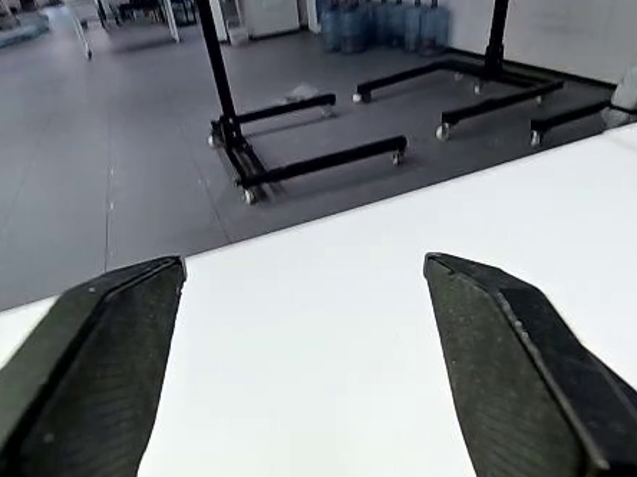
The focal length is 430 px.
How much distance separates the camera from pixel (451,340) in inches? Digits only.
Answer: 3.5
which is deeper pixel (609,393) or pixel (466,330)
Answer: pixel (466,330)
Judging by depth only, is pixel (502,333) nearer to the viewer than pixel (178,265)?
Answer: Yes.
Straight-line distance, pixel (609,393) to pixel (178,265) in inches? Digits only.
Answer: 3.2
From where this photo was taken, how far away is pixel (63,347) in inches? Digits only.
Answer: 2.3
